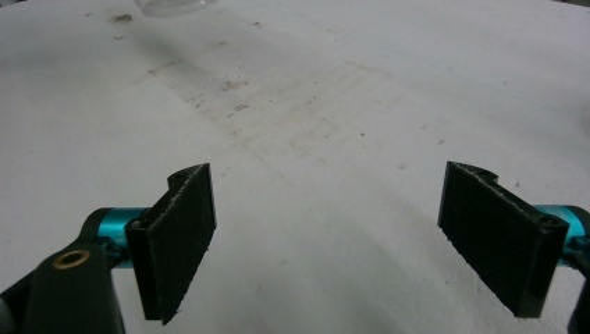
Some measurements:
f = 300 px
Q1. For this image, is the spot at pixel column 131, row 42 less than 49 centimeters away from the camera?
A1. yes

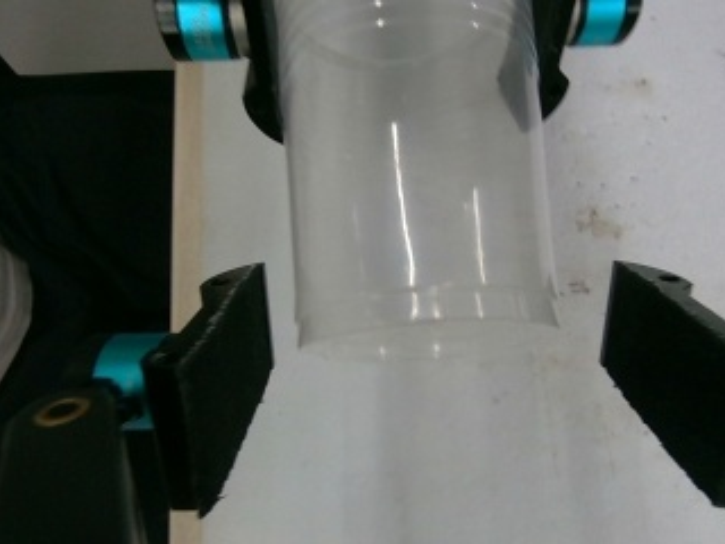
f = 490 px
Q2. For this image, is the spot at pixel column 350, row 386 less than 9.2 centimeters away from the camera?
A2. no

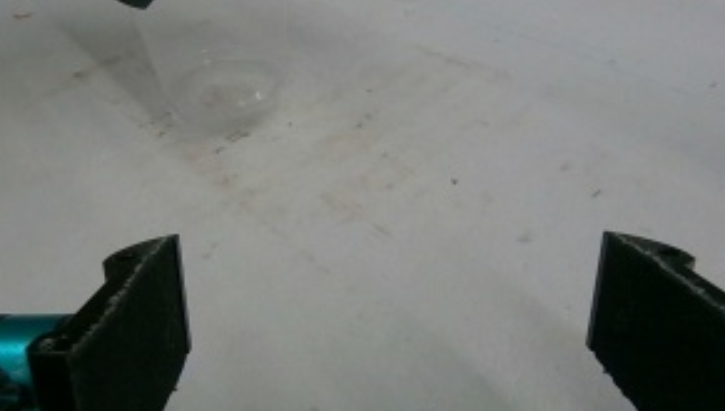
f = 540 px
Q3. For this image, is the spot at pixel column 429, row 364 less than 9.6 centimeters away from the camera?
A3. no

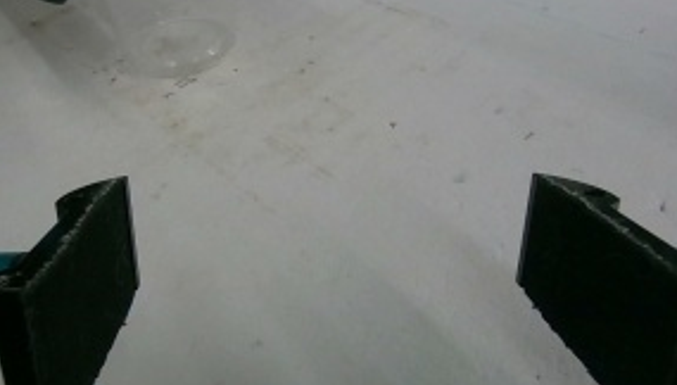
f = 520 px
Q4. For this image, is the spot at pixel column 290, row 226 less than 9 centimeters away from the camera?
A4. no

